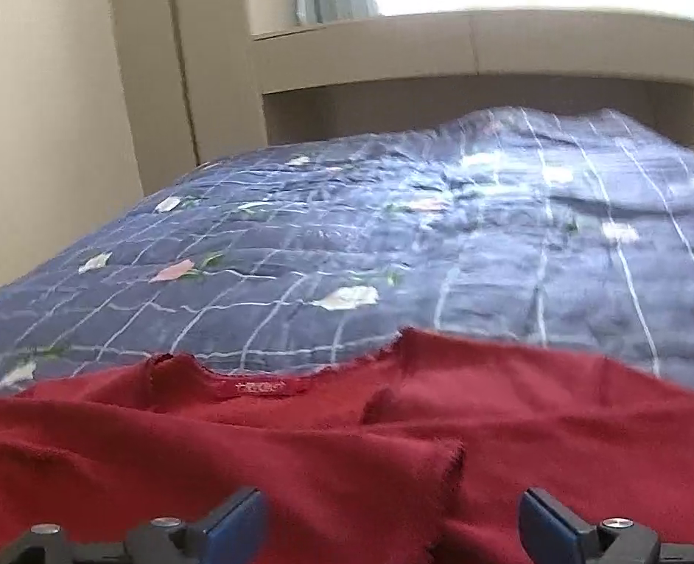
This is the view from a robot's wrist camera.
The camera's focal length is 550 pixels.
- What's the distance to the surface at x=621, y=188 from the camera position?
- around 60.5 cm
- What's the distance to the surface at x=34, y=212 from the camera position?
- around 150.1 cm
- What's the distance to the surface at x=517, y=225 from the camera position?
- around 51.1 cm
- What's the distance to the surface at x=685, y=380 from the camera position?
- around 25.6 cm
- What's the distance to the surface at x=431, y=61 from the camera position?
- around 157.7 cm
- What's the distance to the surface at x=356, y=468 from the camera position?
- around 20.1 cm
